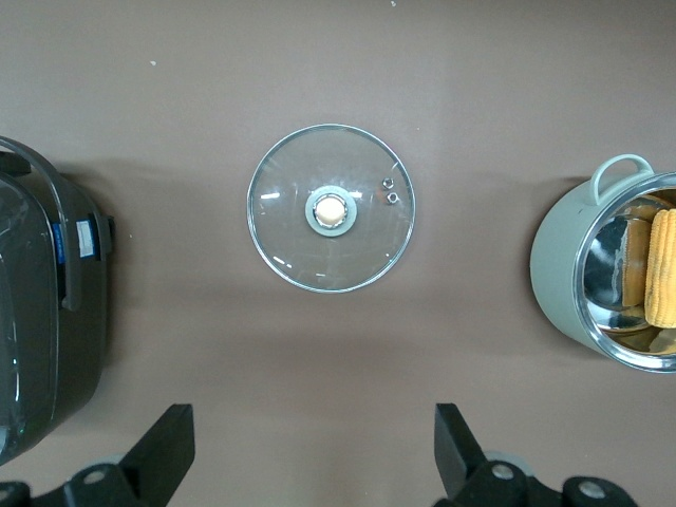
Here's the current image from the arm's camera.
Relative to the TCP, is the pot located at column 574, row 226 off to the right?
yes
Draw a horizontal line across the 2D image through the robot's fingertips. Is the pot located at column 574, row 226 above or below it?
In the 2D image, the pot located at column 574, row 226 is above the robot's fingertips.
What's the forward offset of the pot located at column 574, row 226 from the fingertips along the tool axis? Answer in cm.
33.5cm from the fingertips.
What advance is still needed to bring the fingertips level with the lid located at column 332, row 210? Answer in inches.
Roughly 15.3in ahead of the tips.
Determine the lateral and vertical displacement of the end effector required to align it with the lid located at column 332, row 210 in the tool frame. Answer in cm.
It's 0.2cm to the left and 9.1cm up.
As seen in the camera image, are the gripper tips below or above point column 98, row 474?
The gripper tips appear above point column 98, row 474 in the camera image.
